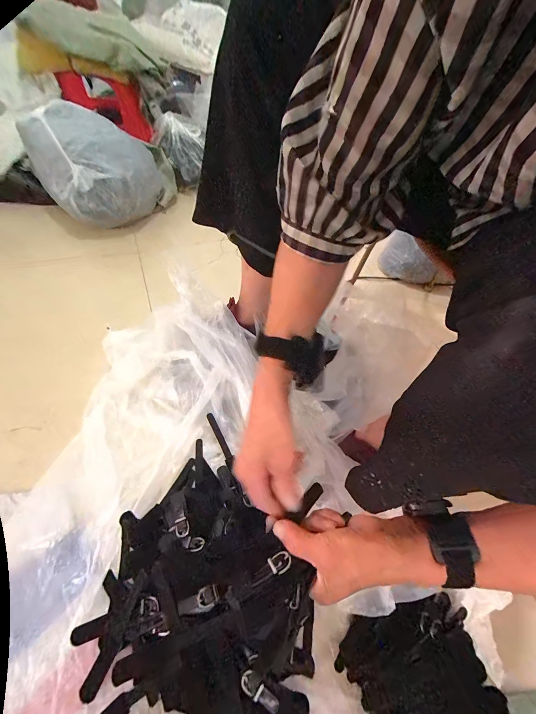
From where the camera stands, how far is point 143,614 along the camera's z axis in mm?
284

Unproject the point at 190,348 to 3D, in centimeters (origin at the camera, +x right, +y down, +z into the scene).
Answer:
(-13.2, -1.4, 45.3)

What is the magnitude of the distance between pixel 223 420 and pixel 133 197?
591 mm

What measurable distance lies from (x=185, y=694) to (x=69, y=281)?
0.833m

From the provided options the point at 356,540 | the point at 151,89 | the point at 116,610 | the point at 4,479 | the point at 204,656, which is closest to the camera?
the point at 356,540

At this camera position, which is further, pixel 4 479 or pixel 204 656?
pixel 4 479

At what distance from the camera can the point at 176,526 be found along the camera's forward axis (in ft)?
1.107

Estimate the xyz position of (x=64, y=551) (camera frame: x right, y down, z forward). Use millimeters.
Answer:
(-253, 242, 332)

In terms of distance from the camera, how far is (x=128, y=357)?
17.93 inches

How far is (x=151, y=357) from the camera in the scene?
1.543 feet

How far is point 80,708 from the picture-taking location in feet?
0.877

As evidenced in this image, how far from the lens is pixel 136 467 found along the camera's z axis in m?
0.400

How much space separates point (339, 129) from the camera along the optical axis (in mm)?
200

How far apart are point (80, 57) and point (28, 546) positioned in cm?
95.4

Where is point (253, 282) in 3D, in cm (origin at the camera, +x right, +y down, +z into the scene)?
(-2.4, -12.5, 44.6)

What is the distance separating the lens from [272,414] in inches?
10.15

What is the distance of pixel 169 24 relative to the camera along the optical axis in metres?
0.817

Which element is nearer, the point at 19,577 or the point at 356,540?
the point at 356,540

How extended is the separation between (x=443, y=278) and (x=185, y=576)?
2.721 feet

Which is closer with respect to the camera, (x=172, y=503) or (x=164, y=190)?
(x=172, y=503)

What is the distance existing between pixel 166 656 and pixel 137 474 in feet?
0.658

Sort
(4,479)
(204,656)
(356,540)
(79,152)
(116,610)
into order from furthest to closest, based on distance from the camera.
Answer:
(79,152), (4,479), (116,610), (204,656), (356,540)

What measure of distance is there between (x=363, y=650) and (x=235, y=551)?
196mm
